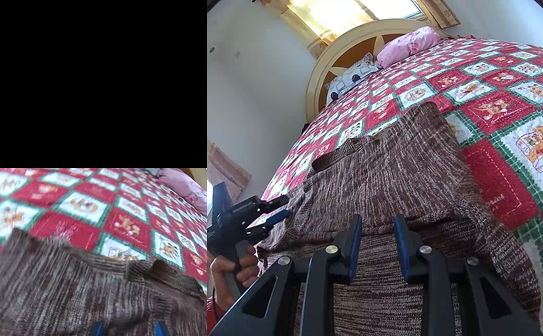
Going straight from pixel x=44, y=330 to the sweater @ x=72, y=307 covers 0.036 metres.
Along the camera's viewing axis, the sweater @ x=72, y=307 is 0.135 metres out.
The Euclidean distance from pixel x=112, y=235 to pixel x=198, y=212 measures 1.067 metres.
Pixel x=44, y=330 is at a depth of 0.110 metres.
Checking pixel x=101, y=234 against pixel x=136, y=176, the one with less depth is pixel x=101, y=234.
